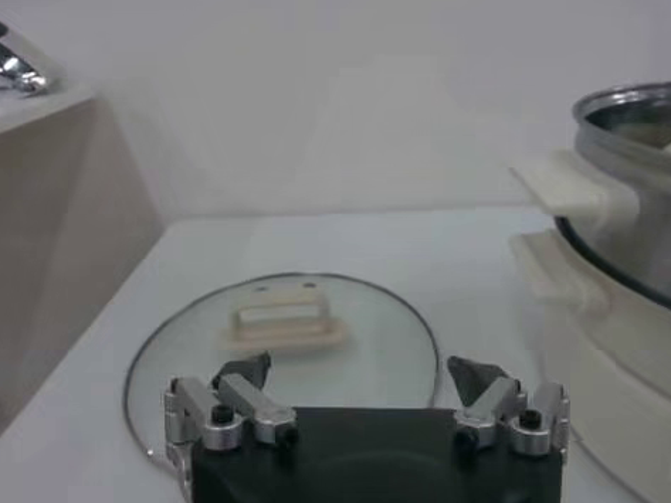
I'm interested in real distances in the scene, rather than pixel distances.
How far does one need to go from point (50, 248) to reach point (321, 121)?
1.599 feet

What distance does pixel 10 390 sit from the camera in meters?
0.913

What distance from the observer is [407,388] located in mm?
390

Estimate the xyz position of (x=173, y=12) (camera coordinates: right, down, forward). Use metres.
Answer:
(-0.204, -0.303, 0.590)

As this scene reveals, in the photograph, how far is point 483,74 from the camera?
2.003 feet

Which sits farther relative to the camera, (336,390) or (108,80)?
(108,80)

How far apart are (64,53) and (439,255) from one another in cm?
55.7

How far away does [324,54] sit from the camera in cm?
60.8

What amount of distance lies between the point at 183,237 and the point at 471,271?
0.393m

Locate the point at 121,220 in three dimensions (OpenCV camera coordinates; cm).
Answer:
(-33.4, -4.9, 73.2)

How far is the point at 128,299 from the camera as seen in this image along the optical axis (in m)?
0.533

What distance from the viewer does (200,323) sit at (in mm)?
483

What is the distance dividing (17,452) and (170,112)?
45.4cm

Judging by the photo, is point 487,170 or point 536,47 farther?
point 487,170

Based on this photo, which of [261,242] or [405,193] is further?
[405,193]

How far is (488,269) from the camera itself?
541 mm

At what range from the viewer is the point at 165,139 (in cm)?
67.0

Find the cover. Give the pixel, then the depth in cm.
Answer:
(284, 353), 43.9 cm
